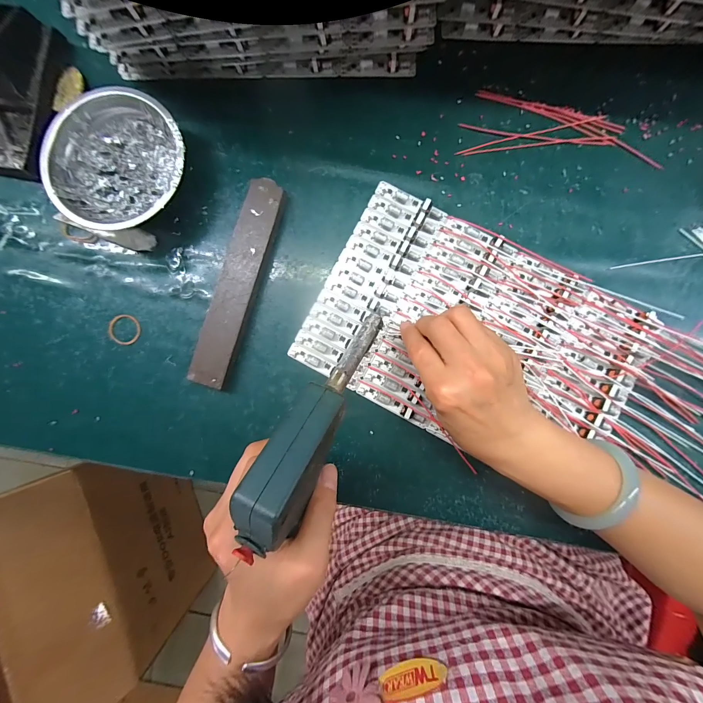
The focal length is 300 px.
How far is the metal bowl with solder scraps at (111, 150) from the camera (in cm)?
28.8
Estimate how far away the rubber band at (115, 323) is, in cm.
30.7
